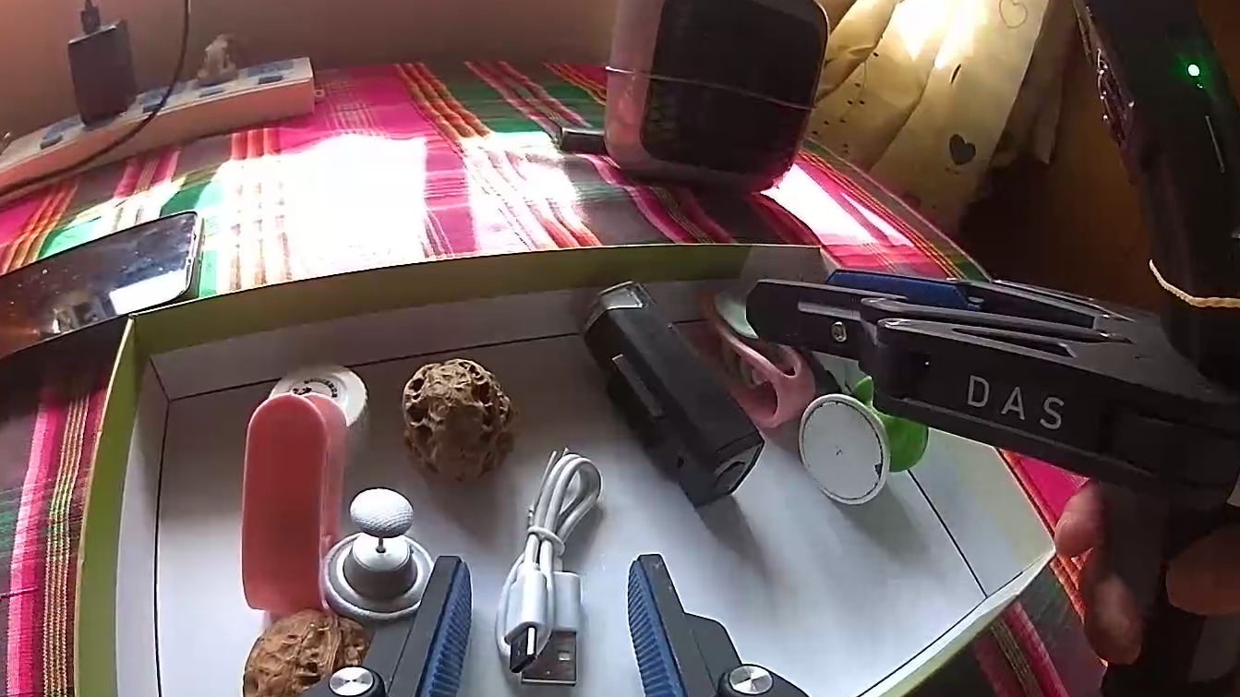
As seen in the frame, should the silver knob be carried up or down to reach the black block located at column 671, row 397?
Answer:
up
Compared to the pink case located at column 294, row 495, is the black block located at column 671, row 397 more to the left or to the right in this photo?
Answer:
right
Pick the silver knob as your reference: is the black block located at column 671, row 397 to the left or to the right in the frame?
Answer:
right
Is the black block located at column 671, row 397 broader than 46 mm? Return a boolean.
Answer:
false
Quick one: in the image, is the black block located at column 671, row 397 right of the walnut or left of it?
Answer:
right
